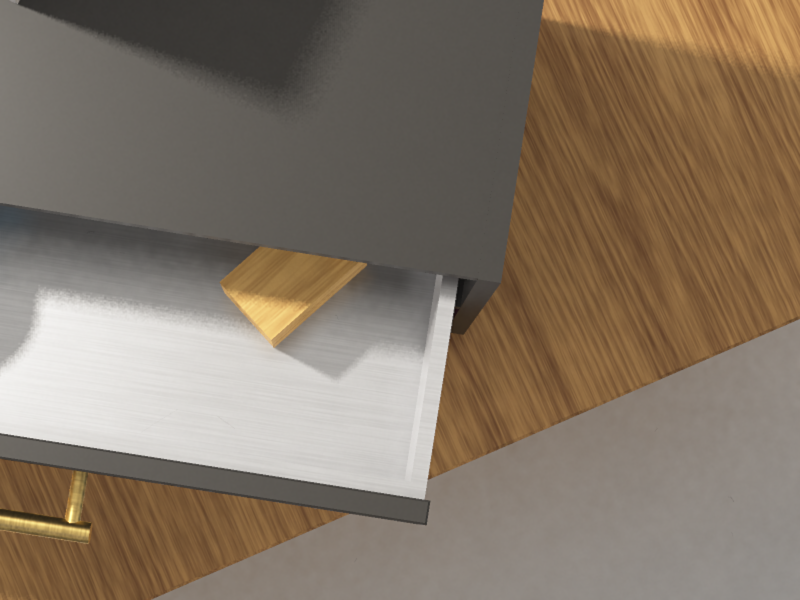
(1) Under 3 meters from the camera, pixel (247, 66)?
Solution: yes
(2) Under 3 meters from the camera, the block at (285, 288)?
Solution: yes
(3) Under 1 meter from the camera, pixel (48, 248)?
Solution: no
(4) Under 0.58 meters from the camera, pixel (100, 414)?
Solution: no
